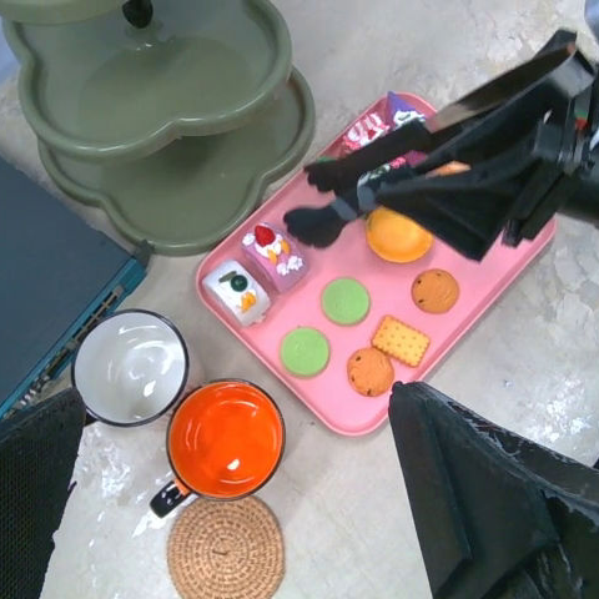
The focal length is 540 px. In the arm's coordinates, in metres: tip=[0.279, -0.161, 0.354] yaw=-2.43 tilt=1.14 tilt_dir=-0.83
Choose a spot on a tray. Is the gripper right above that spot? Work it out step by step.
Tray: pixel (352, 412)
Spot straight below the gripper: (278, 447)
Gap right in the picture ~ 0.063 m
Gap up in the picture ~ 0.034 m
Picture right, in the arm's axes = (cos(yaw), sin(yaw)) = (cos(-2.43), sin(-2.43)) = (-0.757, -0.653)
Picture up, in the arm's axes = (-sin(yaw), cos(yaw)) = (0.653, -0.757)
Move = gap right * picture right + gap up * picture up = 0.063 * (-0.757, -0.653) + 0.034 * (0.653, -0.757) = (-0.025, -0.067) m
New position = tip + move = (0.279, -0.161) + (-0.025, -0.067) = (0.254, -0.228) m
Distance to move = sqrt((-0.025)**2 + (-0.067)**2) = 0.072 m
Lined up (within 0.02 m)? 0.072 >= 0.02, so no
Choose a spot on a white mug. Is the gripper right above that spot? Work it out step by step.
White mug: pixel (135, 371)
Spot straight below the gripper: (278, 447)
Gap right in the picture ~ -0.110 m
Gap up in the picture ~ 0.055 m
Picture right, in the arm's axes = (cos(yaw), sin(yaw)) = (cos(-2.43), sin(-2.43)) = (-0.757, -0.653)
Picture up, in the arm's axes = (-sin(yaw), cos(yaw)) = (0.653, -0.757)
Move = gap right * picture right + gap up * picture up = -0.110 * (-0.757, -0.653) + 0.055 * (0.653, -0.757) = (0.119, 0.030) m
New position = tip + move = (0.279, -0.161) + (0.119, 0.030) = (0.398, -0.131) m
Distance to move = sqrt(0.119**2 + 0.030**2) = 0.123 m
Lined up (within 0.02 m)? 0.123 >= 0.02, so no
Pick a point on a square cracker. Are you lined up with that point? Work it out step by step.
Square cracker: pixel (399, 340)
Spot straight below the gripper: (278, 447)
Gap right in the picture ~ 0.107 m
Gap up in the picture ~ 0.098 m
Picture right, in the arm's axes = (cos(yaw), sin(yaw)) = (cos(-2.43), sin(-2.43)) = (-0.757, -0.653)
Picture up, in the arm's axes = (-sin(yaw), cos(yaw)) = (0.653, -0.757)
Move = gap right * picture right + gap up * picture up = 0.107 * (-0.757, -0.653) + 0.098 * (0.653, -0.757) = (-0.017, -0.144) m
New position = tip + move = (0.279, -0.161) + (-0.017, -0.144) = (0.262, -0.305) m
Distance to move = sqrt((-0.017)**2 + (-0.144)**2) = 0.145 m
Lined up (within 0.02 m)? 0.145 >= 0.02, so no
